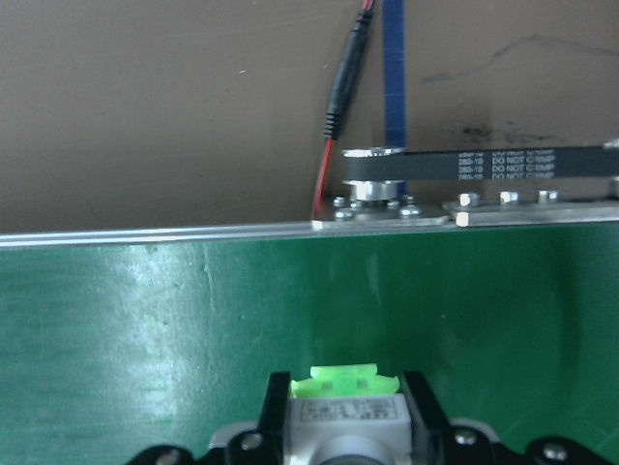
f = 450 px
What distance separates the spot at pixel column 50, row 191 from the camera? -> approximately 0.235m
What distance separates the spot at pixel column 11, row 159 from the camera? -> approximately 0.233m
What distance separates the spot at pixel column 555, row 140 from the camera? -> approximately 0.216m
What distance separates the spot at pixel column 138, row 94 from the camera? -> approximately 0.222m
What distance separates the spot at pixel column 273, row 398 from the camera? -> approximately 0.137m
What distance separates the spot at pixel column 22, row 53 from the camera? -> approximately 0.221m
